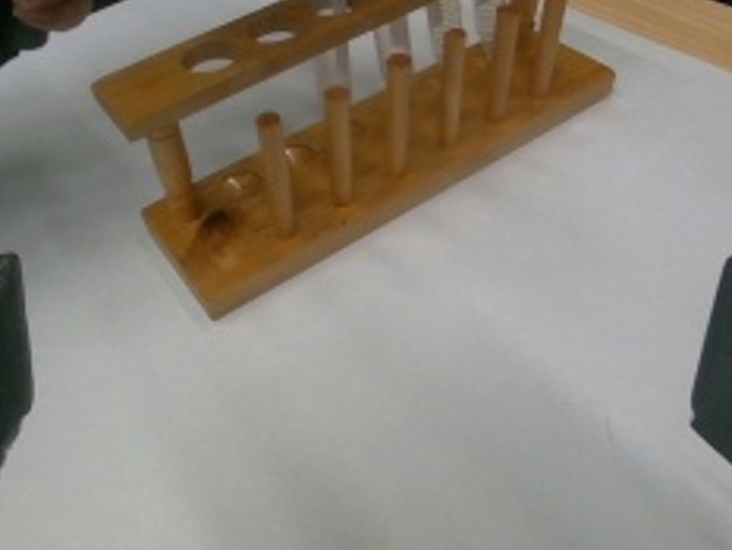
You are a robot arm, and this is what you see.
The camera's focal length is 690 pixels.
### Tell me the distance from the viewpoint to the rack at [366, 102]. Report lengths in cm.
34.9 cm

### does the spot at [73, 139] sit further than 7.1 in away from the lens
yes

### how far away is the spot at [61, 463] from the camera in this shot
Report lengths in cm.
23.9 cm

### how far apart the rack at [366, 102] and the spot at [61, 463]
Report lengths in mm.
221 mm

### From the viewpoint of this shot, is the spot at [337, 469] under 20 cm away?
no

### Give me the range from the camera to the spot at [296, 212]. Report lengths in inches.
11.7 in

